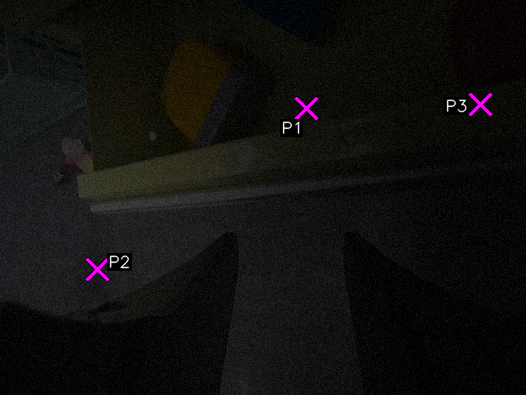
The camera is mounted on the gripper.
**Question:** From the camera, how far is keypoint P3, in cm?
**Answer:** 6.6 cm.

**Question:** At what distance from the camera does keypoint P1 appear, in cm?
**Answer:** 15.9 cm.

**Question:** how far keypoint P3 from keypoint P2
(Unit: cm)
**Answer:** 46.4 cm.

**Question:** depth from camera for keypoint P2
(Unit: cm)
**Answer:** 44.8 cm.

